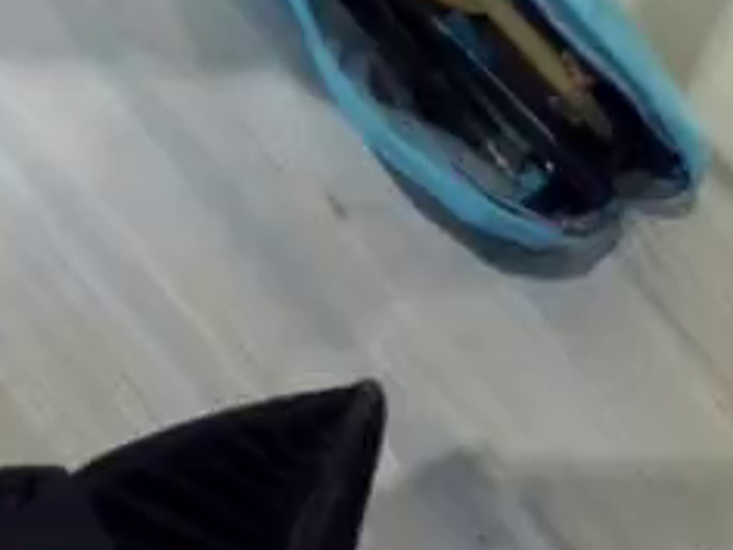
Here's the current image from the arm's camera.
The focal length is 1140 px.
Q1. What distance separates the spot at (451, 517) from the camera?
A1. 44.8 cm

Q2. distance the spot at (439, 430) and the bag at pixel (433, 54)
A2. 14.5 cm

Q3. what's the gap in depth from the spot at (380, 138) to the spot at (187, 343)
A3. 8.4 cm

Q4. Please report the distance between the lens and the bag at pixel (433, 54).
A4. 42.5 cm

